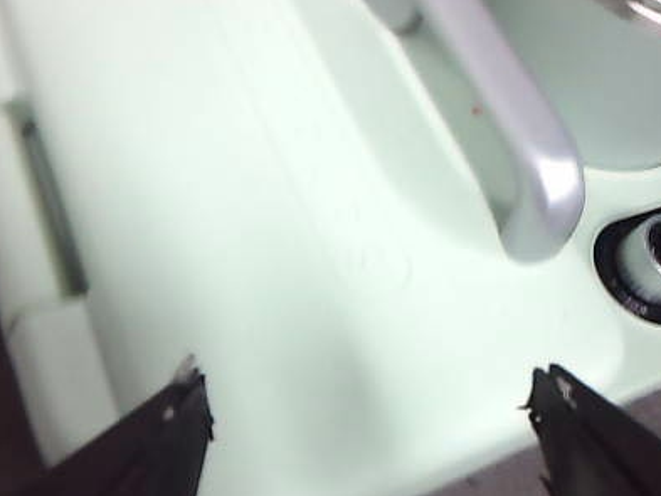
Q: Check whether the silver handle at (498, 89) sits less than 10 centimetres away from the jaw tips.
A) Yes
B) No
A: B)
